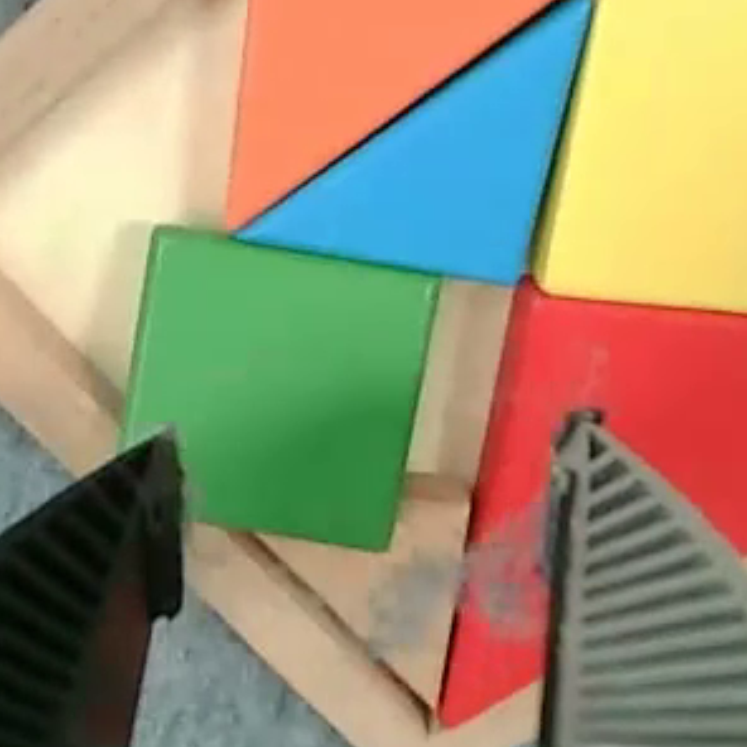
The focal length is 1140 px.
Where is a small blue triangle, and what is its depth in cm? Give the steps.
Location: (440, 193)
Opposite edges: (409, 108), (524, 268)
Apparent size = √((524 − 409)² + (268 − 108)²) = 197 px
Real size ≈ 2.4 cm
Depth = focal length × real size ÷ apparent size = 1140 × 2.4 ÷ 197 = 13.9 cm
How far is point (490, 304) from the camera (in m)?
0.145
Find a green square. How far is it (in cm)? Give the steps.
Location: (278, 357)
Opposite edges: (133, 363), (413, 416)
Apparent size = √((413 − 133)² + (416 − 363)²) = 285 px
Real size ≈ 3.5 cm
Depth = focal length × real size ÷ apparent size = 1140 × 3.5 ÷ 285 = 14.0 cm
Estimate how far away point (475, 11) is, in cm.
12.4
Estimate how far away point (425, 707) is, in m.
0.172
